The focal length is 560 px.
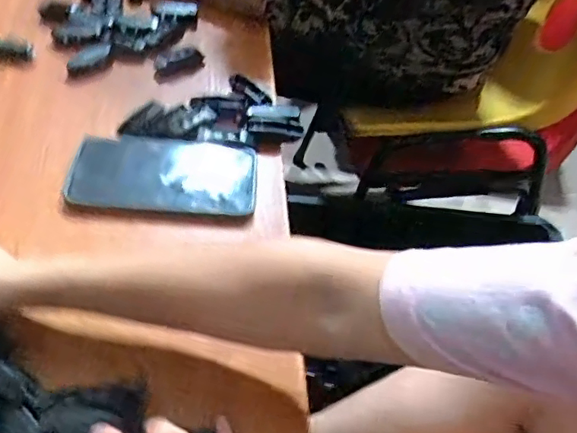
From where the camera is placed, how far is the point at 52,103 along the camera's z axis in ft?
1.778

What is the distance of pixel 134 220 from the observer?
46.5 cm

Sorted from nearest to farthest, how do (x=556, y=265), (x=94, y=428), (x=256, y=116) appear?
(x=556, y=265), (x=94, y=428), (x=256, y=116)

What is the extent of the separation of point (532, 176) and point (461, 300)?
2.401 feet

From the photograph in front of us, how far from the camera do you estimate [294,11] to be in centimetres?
63.1

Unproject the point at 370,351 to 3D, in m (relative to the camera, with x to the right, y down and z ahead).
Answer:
(0.045, 0.076, 0.323)

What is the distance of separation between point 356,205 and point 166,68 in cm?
46.3

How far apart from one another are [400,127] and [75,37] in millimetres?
478

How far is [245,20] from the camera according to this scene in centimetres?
64.2

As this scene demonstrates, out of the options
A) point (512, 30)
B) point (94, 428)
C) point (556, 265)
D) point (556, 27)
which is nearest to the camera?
point (556, 265)

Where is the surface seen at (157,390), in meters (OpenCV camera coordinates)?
(-0.094, 0.125, 0.394)

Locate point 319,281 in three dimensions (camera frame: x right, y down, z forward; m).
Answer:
(0.017, 0.038, 0.330)

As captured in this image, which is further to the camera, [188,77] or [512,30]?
[512,30]

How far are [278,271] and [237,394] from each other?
4.85 inches

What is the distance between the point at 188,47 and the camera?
0.599 metres

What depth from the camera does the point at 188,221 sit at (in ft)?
1.532

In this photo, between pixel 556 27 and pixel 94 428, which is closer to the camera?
pixel 94 428

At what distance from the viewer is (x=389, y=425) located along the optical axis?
487 mm

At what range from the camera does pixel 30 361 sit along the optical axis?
38.5 cm

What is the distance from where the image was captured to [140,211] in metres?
0.465

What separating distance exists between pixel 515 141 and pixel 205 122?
539mm

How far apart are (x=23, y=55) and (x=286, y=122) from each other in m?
0.293

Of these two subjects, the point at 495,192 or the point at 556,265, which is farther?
the point at 495,192
